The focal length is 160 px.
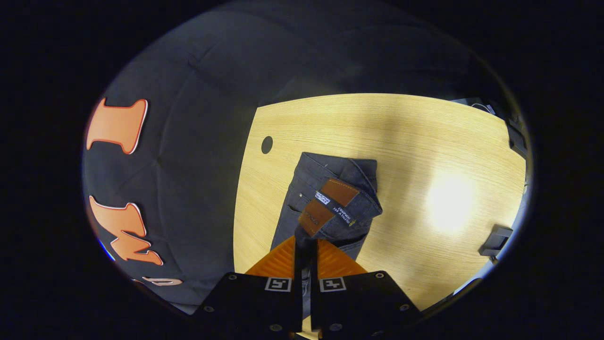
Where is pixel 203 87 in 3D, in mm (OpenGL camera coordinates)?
(-313, 308, -321)

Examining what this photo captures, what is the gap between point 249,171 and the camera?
492 millimetres

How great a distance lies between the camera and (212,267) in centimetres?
53.0

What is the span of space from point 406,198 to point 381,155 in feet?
0.269

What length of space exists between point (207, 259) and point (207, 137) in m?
0.628

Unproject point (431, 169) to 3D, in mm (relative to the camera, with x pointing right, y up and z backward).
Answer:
(172, 6, -150)

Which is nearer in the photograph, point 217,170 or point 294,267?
point 294,267

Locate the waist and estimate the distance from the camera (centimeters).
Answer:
(339,214), 11.9 centimeters

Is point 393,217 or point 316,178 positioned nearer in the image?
point 393,217

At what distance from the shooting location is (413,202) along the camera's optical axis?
0.164 m

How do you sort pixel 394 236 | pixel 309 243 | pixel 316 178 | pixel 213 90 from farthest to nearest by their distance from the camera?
pixel 213 90 → pixel 316 178 → pixel 394 236 → pixel 309 243

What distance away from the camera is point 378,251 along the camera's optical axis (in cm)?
18.7

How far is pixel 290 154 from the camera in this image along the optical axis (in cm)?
35.0

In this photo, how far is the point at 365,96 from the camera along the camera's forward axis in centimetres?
22.5

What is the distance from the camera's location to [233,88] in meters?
0.404

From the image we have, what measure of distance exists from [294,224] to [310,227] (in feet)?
0.633

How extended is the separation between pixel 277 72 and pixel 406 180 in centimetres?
56.9

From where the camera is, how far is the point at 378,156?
0.209 m
